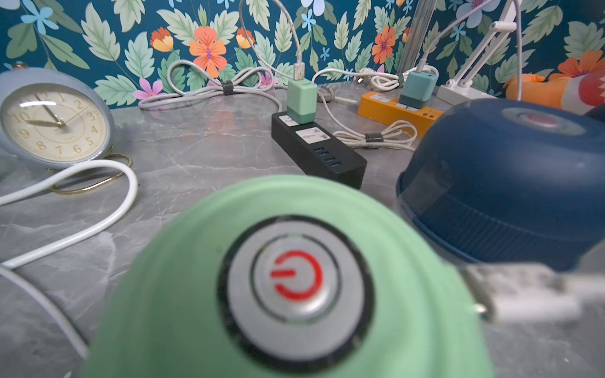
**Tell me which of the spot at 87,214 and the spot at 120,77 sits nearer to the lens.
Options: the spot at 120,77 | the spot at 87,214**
the spot at 87,214

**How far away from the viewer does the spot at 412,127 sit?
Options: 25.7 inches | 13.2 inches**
13.2 inches

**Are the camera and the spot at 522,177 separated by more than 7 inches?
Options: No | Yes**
No

